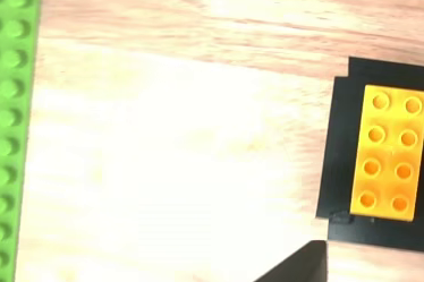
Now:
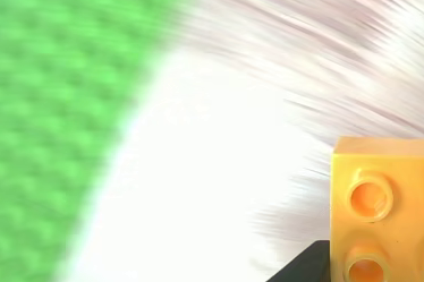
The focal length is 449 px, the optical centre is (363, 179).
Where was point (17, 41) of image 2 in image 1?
out of view
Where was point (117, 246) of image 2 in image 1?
[48, 209]
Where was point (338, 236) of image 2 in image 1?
moved
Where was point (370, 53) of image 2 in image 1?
out of view
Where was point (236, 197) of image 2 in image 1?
[133, 132]
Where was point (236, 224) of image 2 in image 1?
[141, 155]
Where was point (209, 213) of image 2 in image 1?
[115, 154]
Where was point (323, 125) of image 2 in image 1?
[184, 45]
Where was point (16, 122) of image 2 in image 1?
out of view
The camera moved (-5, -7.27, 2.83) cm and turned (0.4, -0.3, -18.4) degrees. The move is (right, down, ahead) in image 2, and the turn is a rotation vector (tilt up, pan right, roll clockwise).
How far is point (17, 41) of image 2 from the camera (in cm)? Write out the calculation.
Match in image 1: out of view, so can't triangulate
Depth by eye: about 22.2 cm
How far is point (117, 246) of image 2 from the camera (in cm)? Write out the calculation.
Match in image 1: (48, 209)
Lens distortion: small
With the camera's turn undone = (48, 209) rotated by (-0.4, 0.3, 18.4) degrees = (58, 112)
Disparity in y = 112 - 246 = -134 px
Pixels from centre = 112 - 179 = -67 px
Depth = (focal length * move down - pixels from centre * move ahead) / disparity = (449 * (-7.27) - (-67) * 2.83) / (-134) = (-3264.23 - (-189.61)) / (-134) = -3074.62 / (-134) = 22.9 cm
